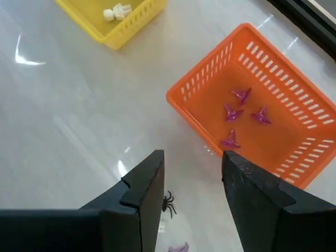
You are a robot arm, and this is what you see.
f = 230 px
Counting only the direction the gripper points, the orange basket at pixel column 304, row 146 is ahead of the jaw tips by 13 centimeters.
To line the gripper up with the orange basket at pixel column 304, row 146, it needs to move 13 centimeters to the right.
